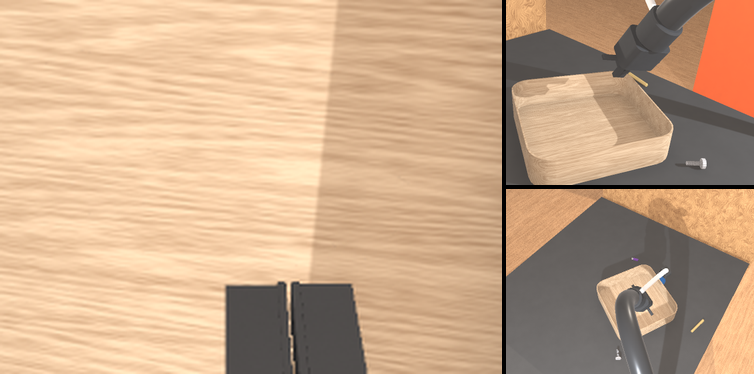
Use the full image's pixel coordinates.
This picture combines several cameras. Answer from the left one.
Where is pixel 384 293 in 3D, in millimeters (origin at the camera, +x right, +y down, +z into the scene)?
(44, 35, 273)

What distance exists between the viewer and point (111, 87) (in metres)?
0.283

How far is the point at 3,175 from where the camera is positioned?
29.3cm

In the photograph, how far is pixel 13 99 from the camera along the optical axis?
290 millimetres

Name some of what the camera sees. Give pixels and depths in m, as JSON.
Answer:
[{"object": "bin", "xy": [141, 138], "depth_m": 0.283}]

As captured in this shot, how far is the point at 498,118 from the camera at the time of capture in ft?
0.854

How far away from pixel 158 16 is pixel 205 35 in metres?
0.018

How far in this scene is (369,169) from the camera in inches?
10.60

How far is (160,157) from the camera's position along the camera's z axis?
0.282m

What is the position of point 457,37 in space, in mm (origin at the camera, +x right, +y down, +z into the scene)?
(66, -48, 260)

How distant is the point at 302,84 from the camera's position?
0.270 meters

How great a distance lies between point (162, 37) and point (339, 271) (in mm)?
98

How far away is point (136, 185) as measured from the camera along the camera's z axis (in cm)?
28.5
